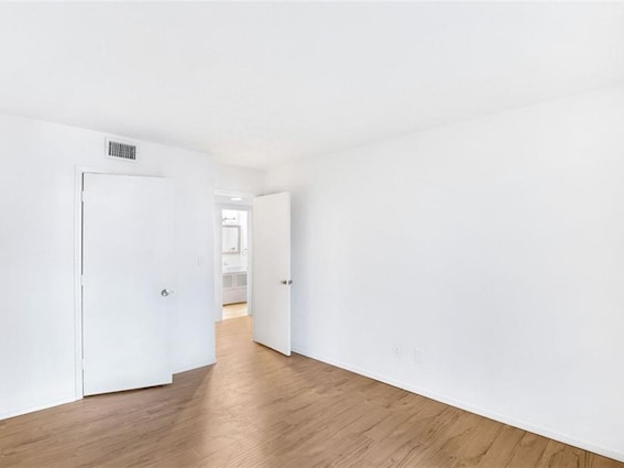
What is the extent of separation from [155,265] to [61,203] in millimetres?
987

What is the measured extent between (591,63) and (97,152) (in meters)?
3.91

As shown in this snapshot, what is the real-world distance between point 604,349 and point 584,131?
4.92ft

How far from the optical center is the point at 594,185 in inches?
90.2

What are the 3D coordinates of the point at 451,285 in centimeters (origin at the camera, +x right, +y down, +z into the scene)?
(124, 46, 295)

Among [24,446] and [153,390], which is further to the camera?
[153,390]

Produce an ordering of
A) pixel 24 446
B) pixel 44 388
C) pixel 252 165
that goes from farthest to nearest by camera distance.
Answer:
pixel 252 165, pixel 44 388, pixel 24 446

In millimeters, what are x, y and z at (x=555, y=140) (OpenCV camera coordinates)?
(1786, -687, 2444)

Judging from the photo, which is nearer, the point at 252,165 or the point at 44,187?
the point at 44,187

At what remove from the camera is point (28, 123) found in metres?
2.80

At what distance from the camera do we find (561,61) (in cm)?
195

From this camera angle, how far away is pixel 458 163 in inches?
116

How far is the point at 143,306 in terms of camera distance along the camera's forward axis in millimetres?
3314

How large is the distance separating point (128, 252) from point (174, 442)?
5.81 feet

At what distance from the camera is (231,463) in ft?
7.11

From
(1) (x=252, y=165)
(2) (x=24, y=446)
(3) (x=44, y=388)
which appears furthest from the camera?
(1) (x=252, y=165)

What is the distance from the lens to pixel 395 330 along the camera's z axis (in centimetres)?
336

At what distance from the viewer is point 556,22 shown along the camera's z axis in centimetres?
161

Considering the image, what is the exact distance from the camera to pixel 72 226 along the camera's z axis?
9.88 ft

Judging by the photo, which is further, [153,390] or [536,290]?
[153,390]

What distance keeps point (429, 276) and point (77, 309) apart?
327cm

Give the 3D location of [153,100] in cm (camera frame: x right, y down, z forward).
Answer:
(-118, -99, 245)

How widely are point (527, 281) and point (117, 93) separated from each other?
131 inches
